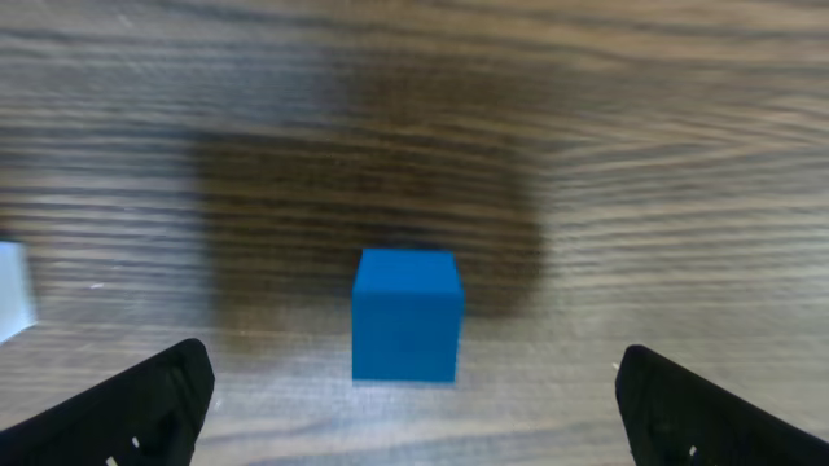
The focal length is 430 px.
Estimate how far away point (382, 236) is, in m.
0.12
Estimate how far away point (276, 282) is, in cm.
12.4
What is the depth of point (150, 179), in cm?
11.4
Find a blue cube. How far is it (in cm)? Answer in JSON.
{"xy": [407, 315], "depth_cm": 9.8}
